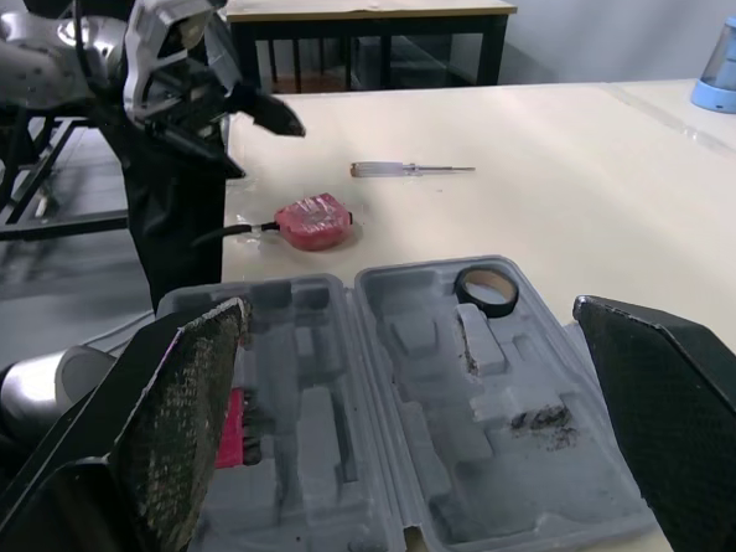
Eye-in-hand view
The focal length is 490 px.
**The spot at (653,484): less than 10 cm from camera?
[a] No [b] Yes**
b

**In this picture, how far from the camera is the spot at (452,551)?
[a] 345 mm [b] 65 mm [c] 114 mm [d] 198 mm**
d

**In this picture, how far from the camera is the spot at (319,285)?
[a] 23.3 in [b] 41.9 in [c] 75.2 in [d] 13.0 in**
d

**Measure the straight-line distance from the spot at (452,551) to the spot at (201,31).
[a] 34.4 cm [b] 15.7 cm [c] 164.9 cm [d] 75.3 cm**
a

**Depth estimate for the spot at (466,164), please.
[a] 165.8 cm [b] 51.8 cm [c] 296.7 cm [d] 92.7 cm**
b

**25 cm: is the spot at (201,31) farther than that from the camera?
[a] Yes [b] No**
a

